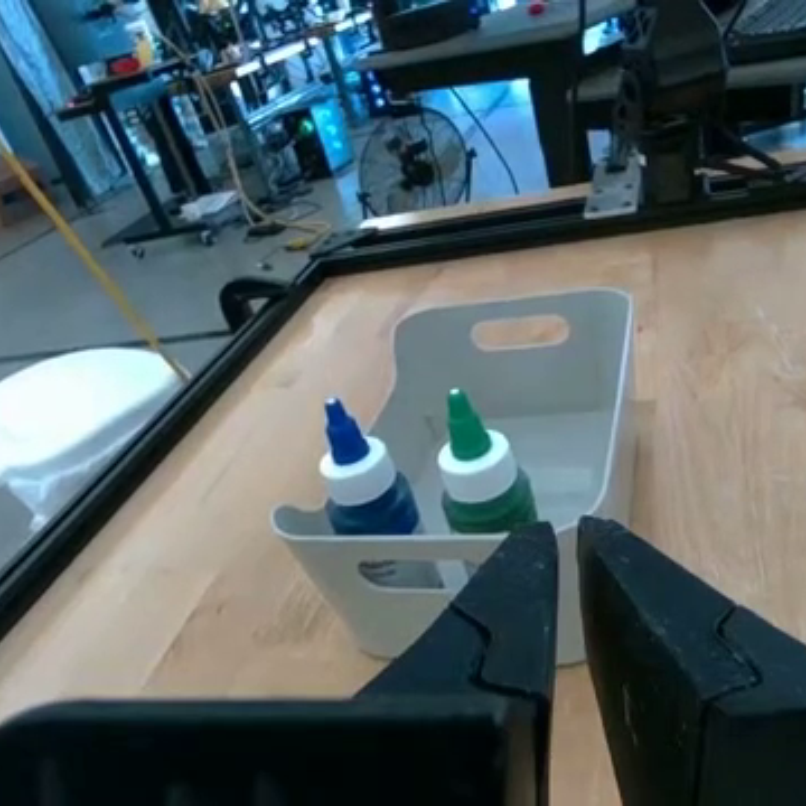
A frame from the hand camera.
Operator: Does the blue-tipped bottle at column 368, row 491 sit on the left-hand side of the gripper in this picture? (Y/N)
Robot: Y
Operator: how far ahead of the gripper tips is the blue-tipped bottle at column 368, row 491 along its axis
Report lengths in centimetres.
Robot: 15.6 centimetres
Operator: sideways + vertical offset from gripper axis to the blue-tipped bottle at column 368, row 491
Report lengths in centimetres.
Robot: left by 5.8 centimetres and down by 6.8 centimetres
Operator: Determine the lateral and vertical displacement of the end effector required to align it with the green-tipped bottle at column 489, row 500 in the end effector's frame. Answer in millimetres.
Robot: left by 12 millimetres and down by 65 millimetres
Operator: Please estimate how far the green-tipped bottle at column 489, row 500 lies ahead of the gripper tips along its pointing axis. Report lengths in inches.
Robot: 5.6 inches
